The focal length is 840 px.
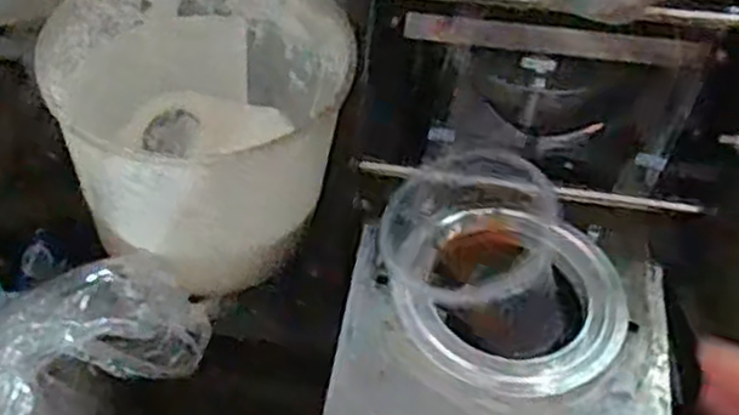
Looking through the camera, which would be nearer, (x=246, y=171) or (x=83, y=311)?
(x=83, y=311)

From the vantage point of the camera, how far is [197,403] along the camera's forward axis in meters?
0.968

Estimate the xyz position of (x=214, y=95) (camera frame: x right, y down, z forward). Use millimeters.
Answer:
(-133, -95, 696)

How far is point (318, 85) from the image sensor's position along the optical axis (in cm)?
64.1

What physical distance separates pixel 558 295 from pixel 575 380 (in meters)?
0.048

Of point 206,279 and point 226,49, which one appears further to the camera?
point 226,49

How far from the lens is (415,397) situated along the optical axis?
1.547 feet

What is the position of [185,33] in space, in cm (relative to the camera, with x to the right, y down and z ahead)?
(-15.1, -14.1, 66.2)

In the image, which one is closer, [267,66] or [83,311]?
[83,311]

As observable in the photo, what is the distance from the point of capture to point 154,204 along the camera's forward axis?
0.534 meters

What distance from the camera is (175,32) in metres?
0.657

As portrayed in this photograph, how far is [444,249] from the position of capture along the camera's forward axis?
1.683 ft

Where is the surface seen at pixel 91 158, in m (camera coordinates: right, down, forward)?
(-0.180, -0.032, 0.521)

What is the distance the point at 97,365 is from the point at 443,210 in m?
0.228

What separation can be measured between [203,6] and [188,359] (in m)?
0.284

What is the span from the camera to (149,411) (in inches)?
37.44

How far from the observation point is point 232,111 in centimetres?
70.1

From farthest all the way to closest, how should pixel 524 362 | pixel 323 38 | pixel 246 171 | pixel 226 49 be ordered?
1. pixel 226 49
2. pixel 323 38
3. pixel 246 171
4. pixel 524 362

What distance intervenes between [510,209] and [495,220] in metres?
0.010

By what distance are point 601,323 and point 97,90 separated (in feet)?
1.329

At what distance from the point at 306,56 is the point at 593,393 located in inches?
12.32

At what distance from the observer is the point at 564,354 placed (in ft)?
1.604

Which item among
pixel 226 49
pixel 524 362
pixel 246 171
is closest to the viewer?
pixel 524 362
